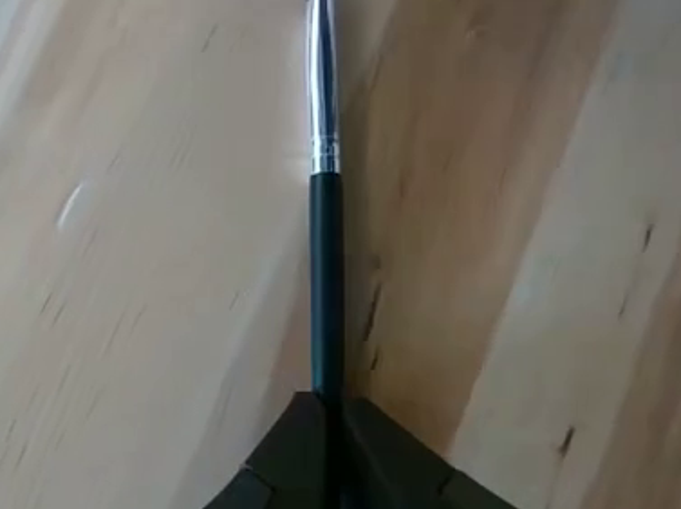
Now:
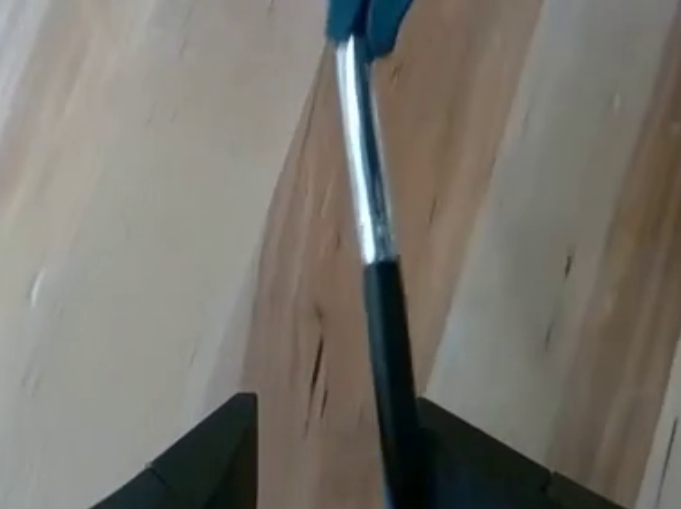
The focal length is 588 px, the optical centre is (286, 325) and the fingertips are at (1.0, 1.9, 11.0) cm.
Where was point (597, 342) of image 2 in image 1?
[674, 317]
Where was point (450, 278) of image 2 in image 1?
[522, 236]
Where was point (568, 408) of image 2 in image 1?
[639, 380]
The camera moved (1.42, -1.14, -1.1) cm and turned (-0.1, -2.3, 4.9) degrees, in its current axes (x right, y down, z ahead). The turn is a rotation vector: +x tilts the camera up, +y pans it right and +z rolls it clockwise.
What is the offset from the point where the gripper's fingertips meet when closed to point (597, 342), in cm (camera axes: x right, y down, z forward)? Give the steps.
Same point in image 1: (674, 317)
Lens distortion: small
With the camera's turn undone = (674, 317) rotated by (0.1, 2.3, -4.9) degrees = (707, 281)
Shift in x = 707 − 597 = 110 px
Pixels from centre = 707 − 286 = 421 px
Depth = (focal length × move right − pixels from centre × move ahead) ÷ shift = (588 × 1.42 − 421 × (-1.1)) ÷ 110 = (834.96 − (-463.1)) ÷ 110 = 1298.06 ÷ 110 = 11.8 cm
Right of the camera = (x − centre x) × depth ÷ focal length = (597 − 286) × 11.8 ÷ 588 = 6.2 cm
Down from the camera = (y − centre y) × depth ÷ focal length = (342 − 325) × 11.8 ÷ 588 = 0.3 cm
From the fingertips = (right, down, depth) − fingertips = (6.2, 0.3, 11.8) − (1.0, 1.9, 11.0) = (5.2, -1.6, 0.8) cm
Is that point where the fingertips would close? no
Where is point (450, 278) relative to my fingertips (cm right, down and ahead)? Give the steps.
Same point in image 1: (522, 236)
Lens distortion: small
With the camera's turn undone = (522, 236) rotated by (0.1, 2.3, -4.9) degrees = (541, 212)
Shift in x = 541 − 450 = 91 px
Pixels from centre = 541 − 286 = 255 px
Depth = (focal length × move right − pixels from centre × move ahead) ÷ shift = (588 × 1.42 − 255 × (-1.1)) ÷ 91 = (834.96 − (-280.5)) ÷ 91 = 1115.46 ÷ 91 = 12.3 cm
Right of the camera = (x − centre x) × depth ÷ focal length = (450 − 286) × 12.3 ÷ 588 = 3.4 cm
Down from the camera = (y − centre y) × depth ÷ focal length = (278 − 325) × 12.3 ÷ 588 = -1.0 cm
From the fingertips = (right, down, depth) − fingertips = (3.4, -1.0, 12.3) − (1.0, 1.9, 11.0) = (2.4, -2.9, 1.3) cm
Is that point where the fingertips would close? no
